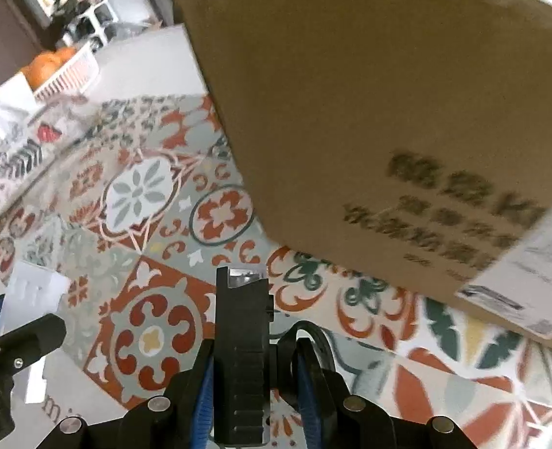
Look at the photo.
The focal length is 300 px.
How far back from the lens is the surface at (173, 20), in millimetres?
Its depth is about 1408 mm.
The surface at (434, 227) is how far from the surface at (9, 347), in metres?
They're about 0.182 m apart.
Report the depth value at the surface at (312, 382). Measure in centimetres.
8.1 cm.
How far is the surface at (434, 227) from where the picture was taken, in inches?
4.1 in or so.
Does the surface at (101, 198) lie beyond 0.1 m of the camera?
Yes.
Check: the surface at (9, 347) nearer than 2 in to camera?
No.
